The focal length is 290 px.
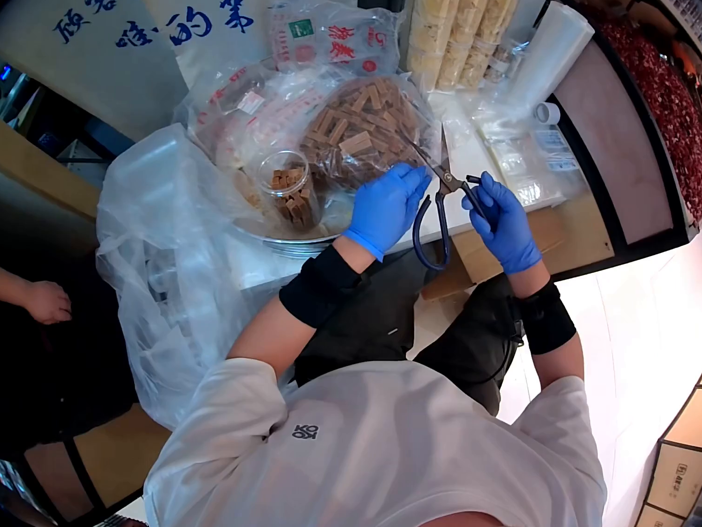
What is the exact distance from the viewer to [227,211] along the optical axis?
0.403 m

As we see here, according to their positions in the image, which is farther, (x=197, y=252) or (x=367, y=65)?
(x=367, y=65)

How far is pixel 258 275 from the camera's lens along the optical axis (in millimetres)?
477

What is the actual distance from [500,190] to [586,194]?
1.330ft

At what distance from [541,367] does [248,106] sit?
0.746m

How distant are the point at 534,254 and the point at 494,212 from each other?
0.082m

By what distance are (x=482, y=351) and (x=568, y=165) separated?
0.484m

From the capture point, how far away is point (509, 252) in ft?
1.154

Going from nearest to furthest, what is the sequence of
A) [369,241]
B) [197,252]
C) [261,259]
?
[369,241] < [197,252] < [261,259]

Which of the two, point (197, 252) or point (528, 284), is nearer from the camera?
point (528, 284)

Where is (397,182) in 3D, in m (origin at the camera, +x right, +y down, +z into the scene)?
(0.055, -0.095, 0.324)

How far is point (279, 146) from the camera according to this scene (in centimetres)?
49.9

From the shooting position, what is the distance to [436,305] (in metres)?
1.022

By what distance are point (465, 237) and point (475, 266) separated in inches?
2.73

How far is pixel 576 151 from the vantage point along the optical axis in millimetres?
488

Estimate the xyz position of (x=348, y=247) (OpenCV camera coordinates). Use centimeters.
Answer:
(-0.3, -2.0, 35.2)

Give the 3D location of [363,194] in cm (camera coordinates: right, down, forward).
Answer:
(1.5, -8.6, 34.8)

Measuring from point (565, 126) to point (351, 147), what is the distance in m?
0.557

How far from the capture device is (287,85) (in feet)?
1.735

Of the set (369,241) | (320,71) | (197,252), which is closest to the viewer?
(369,241)

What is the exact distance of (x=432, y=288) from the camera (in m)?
1.014

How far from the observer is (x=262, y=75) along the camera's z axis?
517 millimetres

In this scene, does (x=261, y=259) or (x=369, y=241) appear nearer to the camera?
(x=369, y=241)
